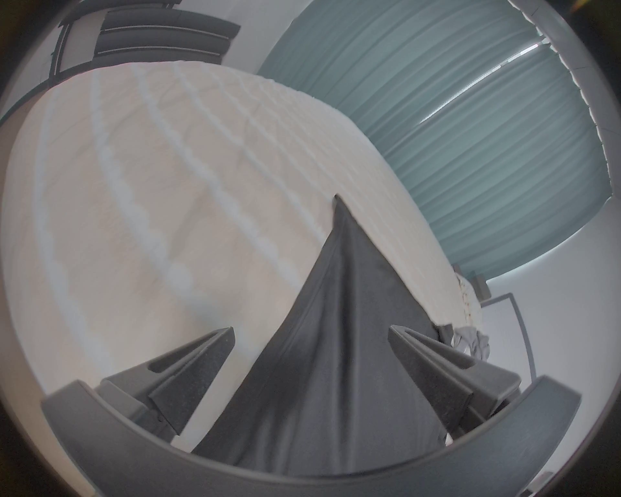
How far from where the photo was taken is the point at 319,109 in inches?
21.56

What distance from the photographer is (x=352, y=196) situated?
0.332 meters

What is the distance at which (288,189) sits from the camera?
8.30 inches

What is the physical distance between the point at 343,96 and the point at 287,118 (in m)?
1.364

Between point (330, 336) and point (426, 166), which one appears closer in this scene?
point (330, 336)

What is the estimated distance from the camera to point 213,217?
13.3 cm

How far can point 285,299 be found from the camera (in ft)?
0.483

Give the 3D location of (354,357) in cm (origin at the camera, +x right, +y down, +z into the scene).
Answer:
(4.9, 11.8, 16.0)

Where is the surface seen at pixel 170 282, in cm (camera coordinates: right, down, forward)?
(-9.5, 2.3, 9.4)

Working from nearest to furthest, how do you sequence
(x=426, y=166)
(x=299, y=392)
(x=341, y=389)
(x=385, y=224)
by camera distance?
1. (x=299, y=392)
2. (x=341, y=389)
3. (x=385, y=224)
4. (x=426, y=166)

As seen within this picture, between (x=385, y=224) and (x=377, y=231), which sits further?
(x=385, y=224)

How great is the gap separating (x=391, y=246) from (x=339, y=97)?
5.084 feet

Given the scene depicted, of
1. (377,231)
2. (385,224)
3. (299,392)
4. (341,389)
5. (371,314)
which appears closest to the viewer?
(299,392)

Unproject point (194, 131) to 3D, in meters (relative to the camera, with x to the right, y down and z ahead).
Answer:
(-0.139, -0.142, 0.152)

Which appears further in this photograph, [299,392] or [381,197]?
[381,197]

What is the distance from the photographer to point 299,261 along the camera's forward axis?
0.176m

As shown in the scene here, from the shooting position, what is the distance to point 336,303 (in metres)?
0.177

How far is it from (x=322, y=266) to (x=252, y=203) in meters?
0.102

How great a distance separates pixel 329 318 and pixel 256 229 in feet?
0.377

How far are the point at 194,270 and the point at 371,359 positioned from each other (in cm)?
20.8

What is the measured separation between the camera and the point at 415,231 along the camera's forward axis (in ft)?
1.948

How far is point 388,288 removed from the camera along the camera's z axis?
0.260 meters

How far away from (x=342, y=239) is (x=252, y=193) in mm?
131
